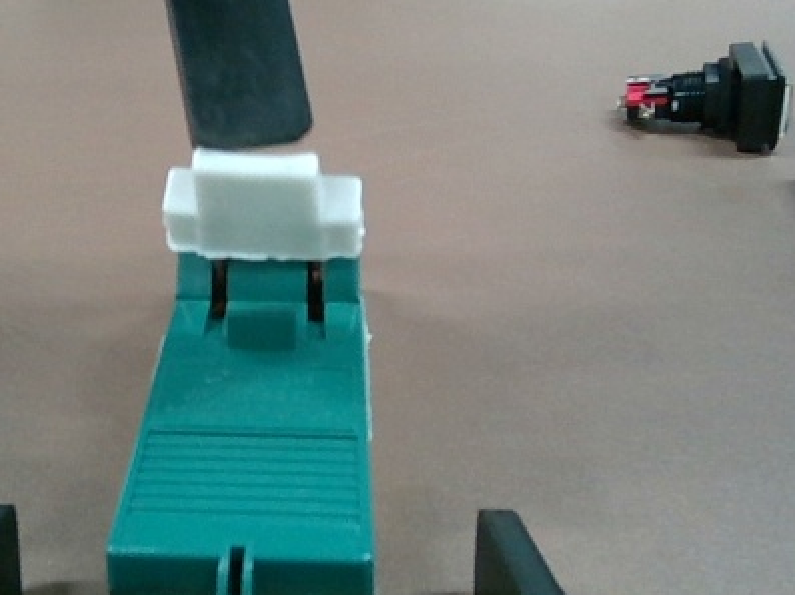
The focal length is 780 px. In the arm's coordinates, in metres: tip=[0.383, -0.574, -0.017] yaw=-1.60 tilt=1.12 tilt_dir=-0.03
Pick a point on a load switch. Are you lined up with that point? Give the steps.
Load switch: at (245, 455)
Spot straight below the gripper: (245, 554)
Offset right in the image ≈ 0.001 m
Offset up in the image ≈ -0.008 m (as if seen from straight overhead; perspective puts the point's pixel above the landing spot)
Image right, in the arm's axes = (cos(yaw), sin(yaw)) = (cos(-1.60), sin(-1.60)) = (-0.029, -1.000)
Image up, in the arm's axes = (-sin(yaw), cos(yaw)) = (1.000, -0.029)
Move = offset right × image right + offset up × image up = 0.001 × (-0.029, -1.000) + (-0.008) × (1.000, -0.029) = (-0.008, -0.001) m
Goal = tip + move = (0.383, -0.574) + (-0.008, -0.001) = (0.375, -0.575) m
Length of the move = √((-0.008)² + (-0.001)²) = 0.008 m
Lined up (within 0.02 m)? 0.008 < 0.02, so yes
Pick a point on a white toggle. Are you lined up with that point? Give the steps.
White toggle: at (263, 211)
Spot straight below the gripper: (245, 554)
Offset right in the image ≈ 0.004 m
Offset up in the image ≈ 0.030 m
Image right, in the arm's axes = (cos(yaw), sin(yaw)) = (cos(-1.60), sin(-1.60)) = (-0.029, -1.000)
Image up, in the arm's axes = (-sin(yaw), cos(yaw)) = (1.000, -0.029)
Move = offset right × image right + offset up × image up = 0.004 × (-0.029, -1.000) + 0.030 × (1.000, -0.029) = (0.030, -0.005) m
Goal = tip + move = (0.383, -0.574) + (0.030, -0.005) = (0.413, -0.579) m
Length of the move = √(0.030² + (-0.005)²) = 0.030 m
Lined up (within 0.02 m)? 0.030 ≥ 0.02, so no
